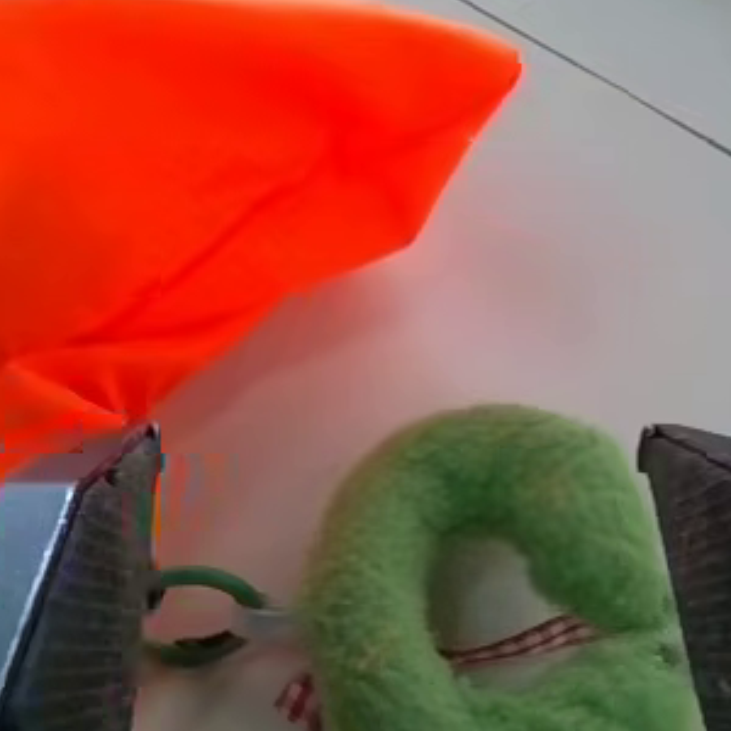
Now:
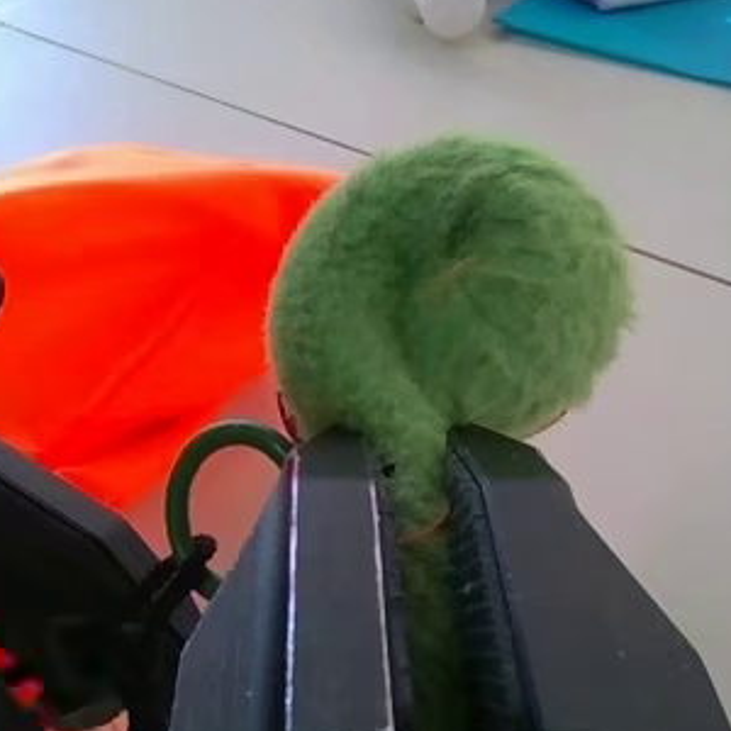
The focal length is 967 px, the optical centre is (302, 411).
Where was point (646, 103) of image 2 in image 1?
out of view
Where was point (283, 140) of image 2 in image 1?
out of view
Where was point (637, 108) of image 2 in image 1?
out of view
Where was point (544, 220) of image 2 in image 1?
moved
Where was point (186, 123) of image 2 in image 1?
out of view
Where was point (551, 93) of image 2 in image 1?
out of view
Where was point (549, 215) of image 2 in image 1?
moved
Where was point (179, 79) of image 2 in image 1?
out of view
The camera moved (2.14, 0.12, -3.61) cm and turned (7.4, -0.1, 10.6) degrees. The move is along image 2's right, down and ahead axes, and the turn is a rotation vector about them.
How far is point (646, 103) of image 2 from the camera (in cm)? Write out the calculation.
Same point in image 1: out of view, so can't triangulate
Depth ≈ 36.6 cm
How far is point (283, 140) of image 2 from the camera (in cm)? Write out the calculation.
Same point in image 1: out of view, so can't triangulate
Depth ≈ 35.3 cm
